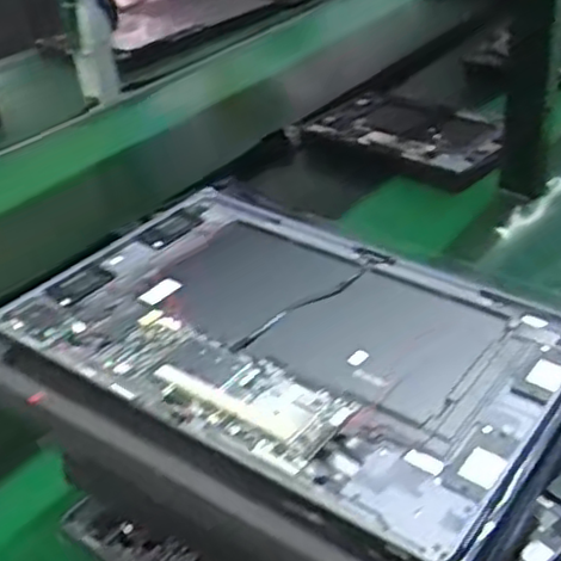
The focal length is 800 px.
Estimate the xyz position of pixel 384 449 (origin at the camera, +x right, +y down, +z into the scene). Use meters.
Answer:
(0.044, 0.070, 0.332)

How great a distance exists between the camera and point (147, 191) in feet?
4.021

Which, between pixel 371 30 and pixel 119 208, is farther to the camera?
pixel 371 30

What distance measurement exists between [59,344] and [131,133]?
845 mm

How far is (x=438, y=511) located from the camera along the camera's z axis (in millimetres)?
302

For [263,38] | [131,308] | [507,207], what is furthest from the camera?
[263,38]

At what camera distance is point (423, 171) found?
0.829 meters

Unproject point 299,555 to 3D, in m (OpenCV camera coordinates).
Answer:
(0.007, 0.101, 0.293)

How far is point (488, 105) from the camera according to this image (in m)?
0.834

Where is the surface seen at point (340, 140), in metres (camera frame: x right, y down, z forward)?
(0.069, -0.159, 0.920)

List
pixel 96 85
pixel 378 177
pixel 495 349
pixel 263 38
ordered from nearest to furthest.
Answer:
1. pixel 495 349
2. pixel 378 177
3. pixel 96 85
4. pixel 263 38

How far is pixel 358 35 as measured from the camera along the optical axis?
63.28 inches

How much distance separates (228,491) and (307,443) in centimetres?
4.1

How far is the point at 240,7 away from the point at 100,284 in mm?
1027

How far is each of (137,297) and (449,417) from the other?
0.179m

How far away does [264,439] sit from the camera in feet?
1.112

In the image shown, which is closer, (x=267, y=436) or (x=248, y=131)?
(x=267, y=436)

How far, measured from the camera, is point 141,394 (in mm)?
362

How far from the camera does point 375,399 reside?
1.175 feet

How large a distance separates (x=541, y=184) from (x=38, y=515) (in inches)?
21.15

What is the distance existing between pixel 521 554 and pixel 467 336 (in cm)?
13.8

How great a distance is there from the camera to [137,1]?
1.480 m

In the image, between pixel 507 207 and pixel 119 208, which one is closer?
pixel 507 207
